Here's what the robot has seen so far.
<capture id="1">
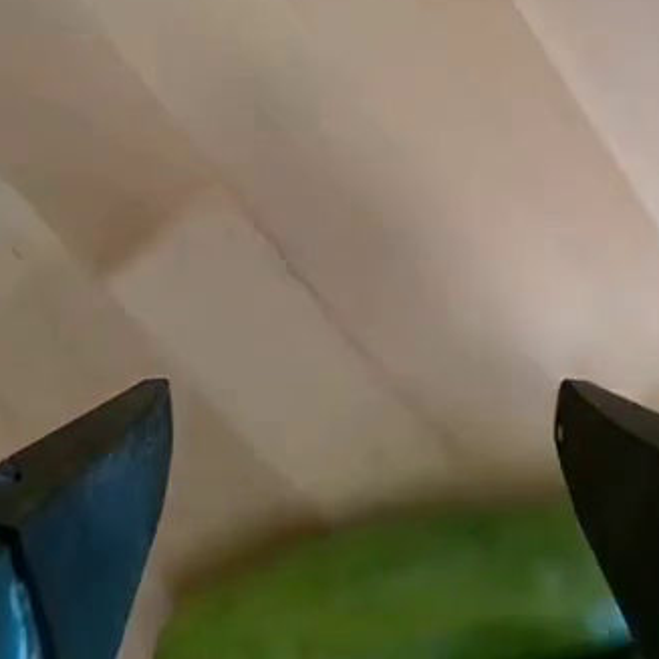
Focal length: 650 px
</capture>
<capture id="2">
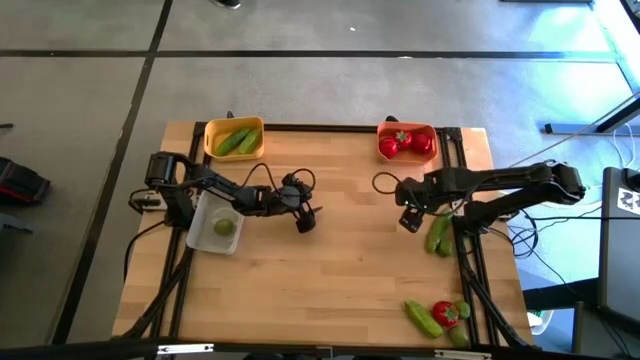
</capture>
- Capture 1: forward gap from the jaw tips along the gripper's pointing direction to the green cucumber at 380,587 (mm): 63
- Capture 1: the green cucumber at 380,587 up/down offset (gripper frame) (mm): down: 99
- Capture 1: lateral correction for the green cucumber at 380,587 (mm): right: 9
